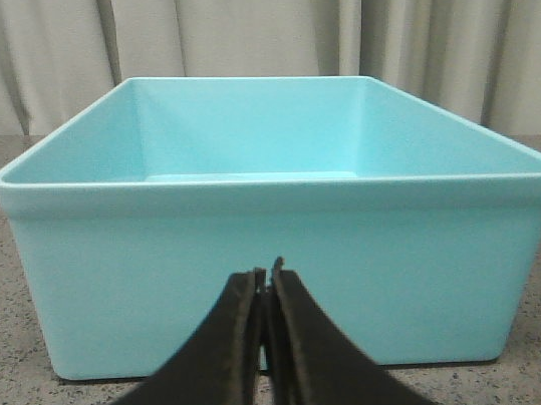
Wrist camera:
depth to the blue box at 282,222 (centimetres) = 20.0
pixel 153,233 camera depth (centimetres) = 19.8
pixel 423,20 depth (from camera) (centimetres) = 67.8
